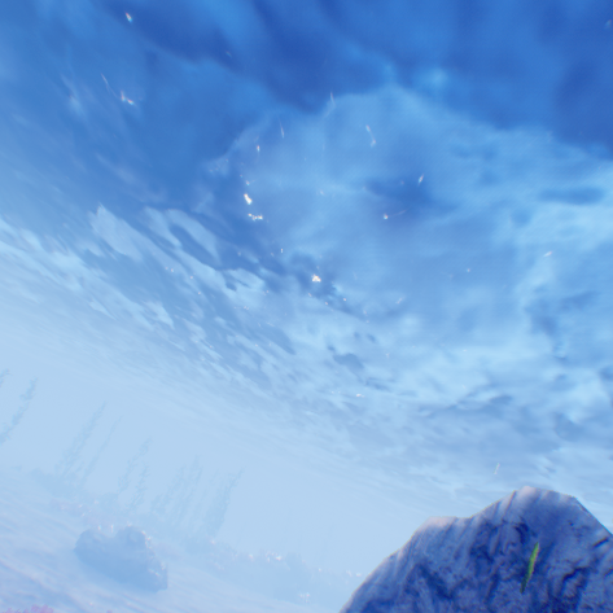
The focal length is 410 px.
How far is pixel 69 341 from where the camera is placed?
41.7 metres

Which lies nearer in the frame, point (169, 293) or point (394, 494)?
point (169, 293)

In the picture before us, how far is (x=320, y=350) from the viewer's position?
18720 millimetres

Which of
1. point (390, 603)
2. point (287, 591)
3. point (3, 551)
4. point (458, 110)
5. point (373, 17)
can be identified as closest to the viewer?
point (390, 603)

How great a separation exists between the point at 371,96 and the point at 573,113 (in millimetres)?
3259

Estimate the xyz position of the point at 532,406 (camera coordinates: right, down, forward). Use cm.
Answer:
(828, 376, 1565)

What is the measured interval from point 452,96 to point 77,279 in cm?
2250

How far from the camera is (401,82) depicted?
7.62m

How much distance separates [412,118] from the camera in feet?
26.5

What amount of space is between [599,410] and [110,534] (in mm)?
29743

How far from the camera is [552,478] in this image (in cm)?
2129

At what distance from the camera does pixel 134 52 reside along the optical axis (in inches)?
358

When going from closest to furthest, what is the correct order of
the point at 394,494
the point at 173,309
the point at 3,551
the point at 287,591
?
the point at 3,551 < the point at 173,309 < the point at 287,591 < the point at 394,494

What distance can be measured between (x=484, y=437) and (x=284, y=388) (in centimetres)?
1161

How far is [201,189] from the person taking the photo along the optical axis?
1217 cm

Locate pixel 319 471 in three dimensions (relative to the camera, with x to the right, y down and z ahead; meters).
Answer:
(1.51, 20.93, 51.04)

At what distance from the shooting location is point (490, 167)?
27.4 ft

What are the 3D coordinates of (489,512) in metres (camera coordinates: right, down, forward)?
(2.21, 2.53, 5.01)

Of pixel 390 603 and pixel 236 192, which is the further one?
pixel 236 192

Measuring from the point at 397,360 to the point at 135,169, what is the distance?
11.6 meters

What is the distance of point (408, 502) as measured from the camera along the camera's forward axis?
1758 inches

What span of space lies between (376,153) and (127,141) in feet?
23.1

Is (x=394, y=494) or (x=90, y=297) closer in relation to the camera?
(x=90, y=297)
